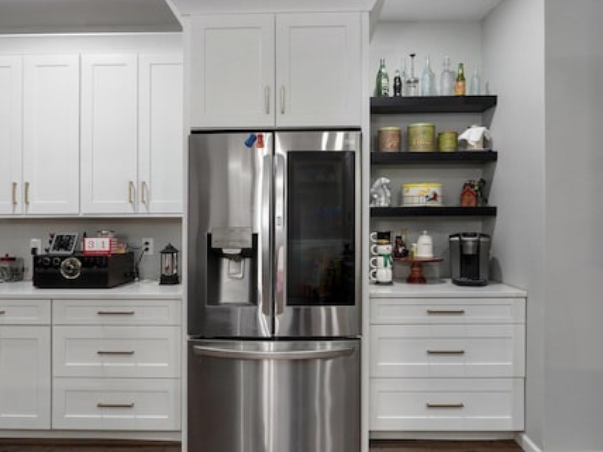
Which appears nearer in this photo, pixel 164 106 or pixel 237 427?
pixel 237 427

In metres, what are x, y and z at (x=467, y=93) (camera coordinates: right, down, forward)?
(1.10, -0.88, 3.74)

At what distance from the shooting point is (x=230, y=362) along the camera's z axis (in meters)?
2.82

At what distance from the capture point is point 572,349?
2.85m

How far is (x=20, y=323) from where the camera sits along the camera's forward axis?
316 cm

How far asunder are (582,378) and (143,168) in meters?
2.76

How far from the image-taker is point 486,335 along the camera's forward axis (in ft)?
10.2

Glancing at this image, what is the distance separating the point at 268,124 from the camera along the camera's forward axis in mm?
2873

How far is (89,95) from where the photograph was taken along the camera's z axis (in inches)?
138

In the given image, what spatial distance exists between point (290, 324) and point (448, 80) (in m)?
1.96

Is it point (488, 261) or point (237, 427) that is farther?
point (488, 261)

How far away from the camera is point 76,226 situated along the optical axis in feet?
12.7

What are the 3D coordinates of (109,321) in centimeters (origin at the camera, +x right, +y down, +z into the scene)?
(-108, 54, 313)

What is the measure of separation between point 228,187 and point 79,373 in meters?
1.38

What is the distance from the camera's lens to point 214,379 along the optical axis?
2.84 metres

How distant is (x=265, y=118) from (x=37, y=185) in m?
1.64

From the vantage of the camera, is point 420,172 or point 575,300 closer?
point 575,300

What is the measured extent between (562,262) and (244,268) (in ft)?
5.33

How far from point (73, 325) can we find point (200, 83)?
152 cm

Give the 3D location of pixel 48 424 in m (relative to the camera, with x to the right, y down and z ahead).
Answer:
(-1.42, 1.12, 3.13)

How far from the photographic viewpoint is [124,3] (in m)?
3.55
